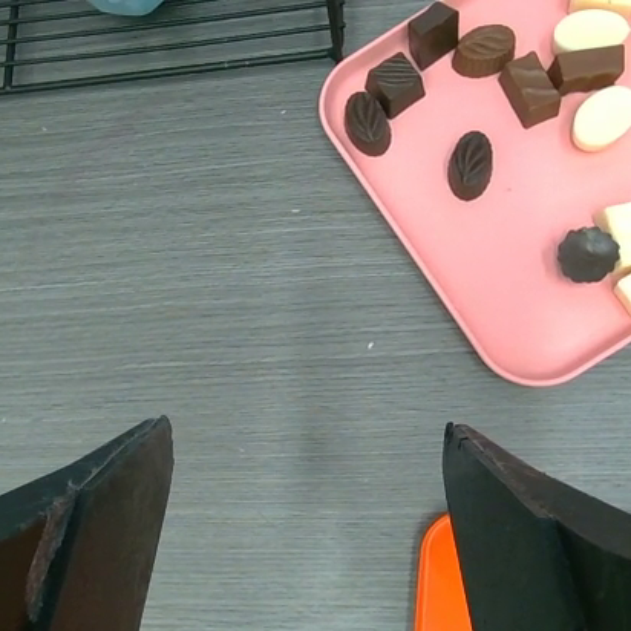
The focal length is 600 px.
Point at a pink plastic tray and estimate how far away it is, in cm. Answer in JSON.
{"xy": [512, 296], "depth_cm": 32.4}
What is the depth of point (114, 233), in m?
0.360
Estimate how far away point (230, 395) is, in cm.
33.6
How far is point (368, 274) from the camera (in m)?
0.336
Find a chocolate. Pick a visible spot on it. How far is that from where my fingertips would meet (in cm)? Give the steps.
Where the fingertips would meet: at (303, 439), depth ~ 14.9 cm
Chocolate: at (469, 163), depth ~ 32.3 cm
Forward = object depth - fingertip depth = 32.3 - 14.9 = 17.4 cm
Right of the fingertips ~ 8.6 cm
Down from the fingertips ~ -12.8 cm
Distance = sqrt(forward**2 + right**2 + down**2) = sqrt(17.4**2 + 8.6**2 + (-12.8)**2) = 23.2 cm
